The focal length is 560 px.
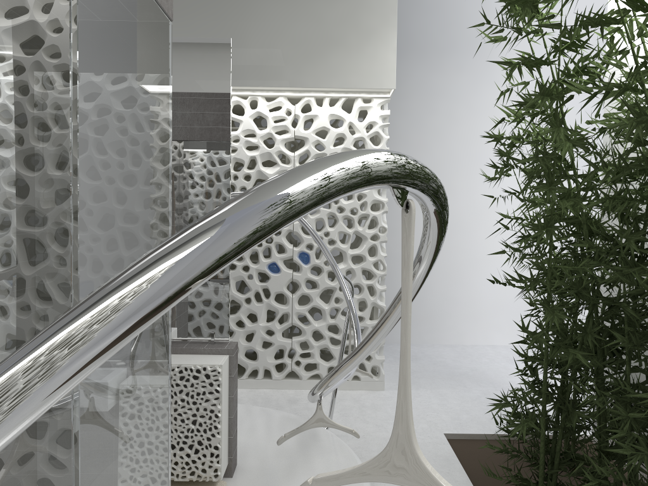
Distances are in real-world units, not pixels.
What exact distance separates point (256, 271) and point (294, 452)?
7.65ft

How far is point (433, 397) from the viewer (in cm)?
581

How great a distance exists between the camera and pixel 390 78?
5.48 m

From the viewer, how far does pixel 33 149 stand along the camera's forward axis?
49.8 inches

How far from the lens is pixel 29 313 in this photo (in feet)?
4.20

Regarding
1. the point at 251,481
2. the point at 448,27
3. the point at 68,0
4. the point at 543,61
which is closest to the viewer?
the point at 68,0

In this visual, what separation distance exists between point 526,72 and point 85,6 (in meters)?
7.90

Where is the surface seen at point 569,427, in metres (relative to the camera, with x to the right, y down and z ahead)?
(1.46, 1.10, 3.35)

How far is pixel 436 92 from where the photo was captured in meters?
8.12

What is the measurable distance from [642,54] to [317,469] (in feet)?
12.5

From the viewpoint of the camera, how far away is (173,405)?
11.0 feet

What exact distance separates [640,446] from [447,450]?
2019 mm

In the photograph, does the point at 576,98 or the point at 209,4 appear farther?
the point at 576,98

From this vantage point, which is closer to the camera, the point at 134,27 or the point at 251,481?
the point at 134,27

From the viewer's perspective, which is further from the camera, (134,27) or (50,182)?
(134,27)

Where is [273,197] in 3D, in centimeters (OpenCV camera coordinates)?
(-6, -5, 63)

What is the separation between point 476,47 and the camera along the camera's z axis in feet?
26.6

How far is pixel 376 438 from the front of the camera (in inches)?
186

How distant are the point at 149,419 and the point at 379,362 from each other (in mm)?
4391

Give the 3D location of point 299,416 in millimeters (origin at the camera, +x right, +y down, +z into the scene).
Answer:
(-232, 1609, 5218)

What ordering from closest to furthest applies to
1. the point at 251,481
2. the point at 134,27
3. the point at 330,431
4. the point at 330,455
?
the point at 134,27, the point at 251,481, the point at 330,455, the point at 330,431

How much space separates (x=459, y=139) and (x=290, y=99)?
314cm

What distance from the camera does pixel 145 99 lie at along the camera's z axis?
5.72 feet
